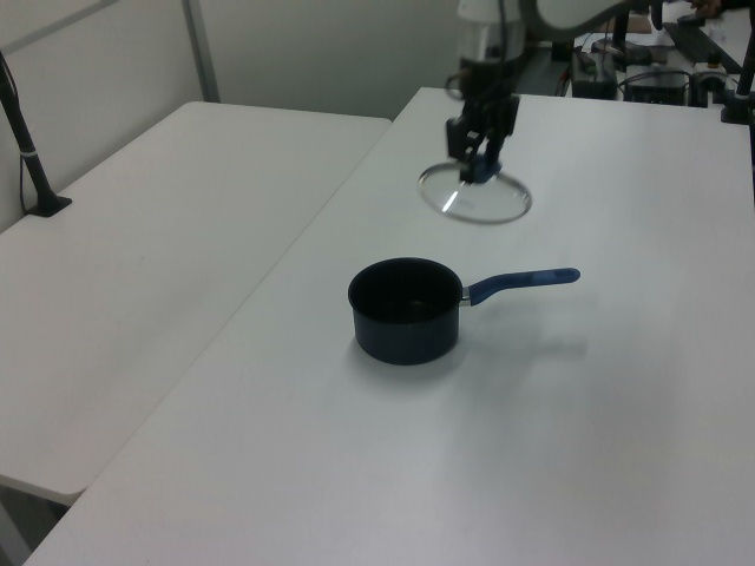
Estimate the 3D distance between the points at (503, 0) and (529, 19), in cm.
8.2
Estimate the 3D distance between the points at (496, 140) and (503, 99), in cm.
9.7
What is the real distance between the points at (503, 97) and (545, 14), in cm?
17.4
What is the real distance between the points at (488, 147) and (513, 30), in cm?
19.8
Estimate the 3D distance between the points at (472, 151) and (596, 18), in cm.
25.9
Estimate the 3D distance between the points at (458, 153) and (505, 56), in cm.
14.4
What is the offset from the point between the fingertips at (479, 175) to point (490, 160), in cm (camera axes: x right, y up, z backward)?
1.7, 2.3, -1.1
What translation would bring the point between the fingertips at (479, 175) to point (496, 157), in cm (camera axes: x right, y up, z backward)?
2.4, 2.6, 0.0
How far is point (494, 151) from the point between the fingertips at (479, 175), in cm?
4.0
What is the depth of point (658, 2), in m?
0.769
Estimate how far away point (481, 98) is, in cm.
94.5
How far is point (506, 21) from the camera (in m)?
0.882
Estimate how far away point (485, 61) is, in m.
0.922
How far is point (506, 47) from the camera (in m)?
0.901
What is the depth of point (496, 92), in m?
0.939
